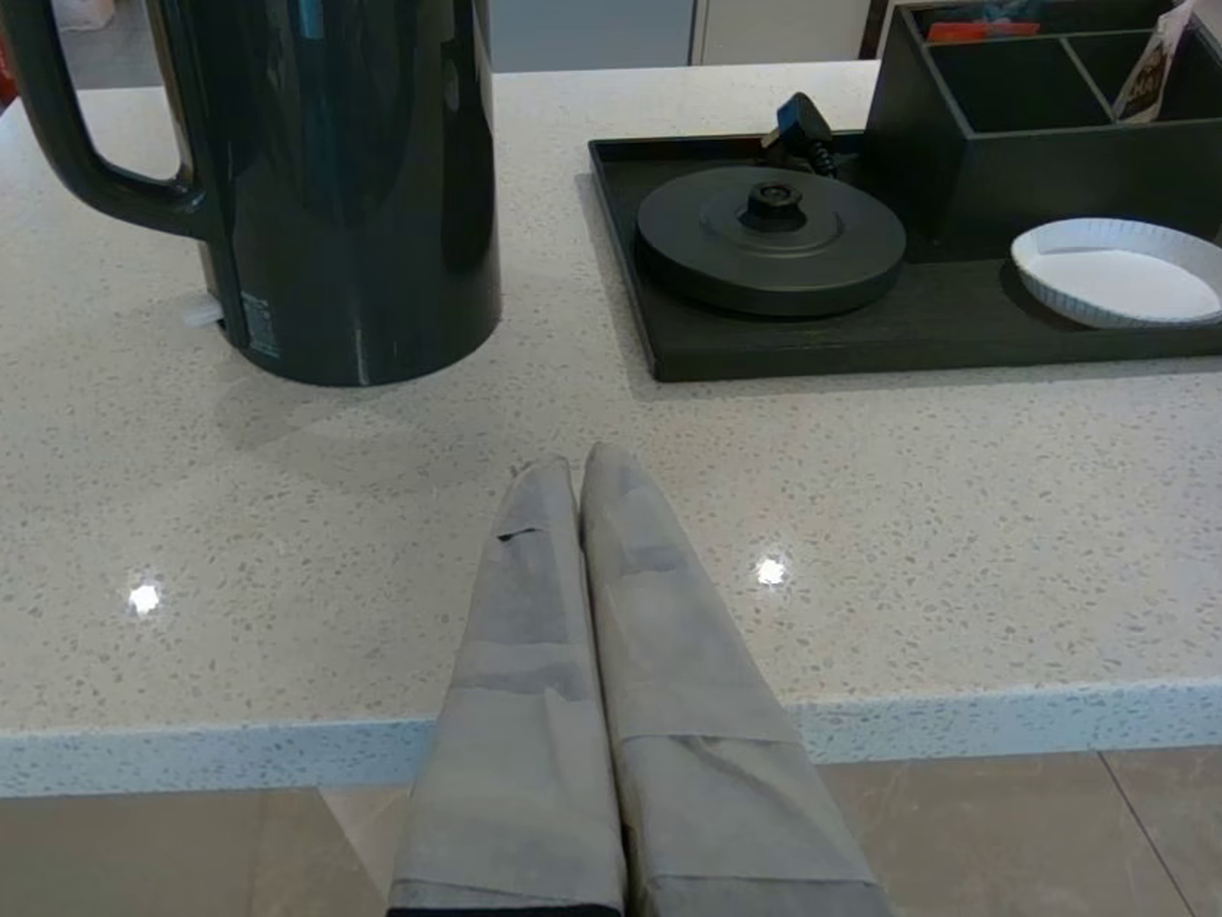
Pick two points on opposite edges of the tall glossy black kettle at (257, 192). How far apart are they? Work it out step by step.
True size ≈ 16.8 cm
Opposite edges: (72, 192), (494, 192)
Size in pixels = 494 − 72 = 422 px
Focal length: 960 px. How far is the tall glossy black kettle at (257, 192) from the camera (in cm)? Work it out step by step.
Depth = focal length × true size ÷ size in pixels = 960 × 16.8 ÷ 422 = 38.2 cm
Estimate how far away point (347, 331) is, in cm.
40.6
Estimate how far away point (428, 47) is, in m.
0.35
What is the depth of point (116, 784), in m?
0.33
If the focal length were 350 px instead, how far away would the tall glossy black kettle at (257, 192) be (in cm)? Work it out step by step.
Depth = focal length × true size ÷ size in pixels = 350 × 16.8 ÷ 422 = 13.9 cm
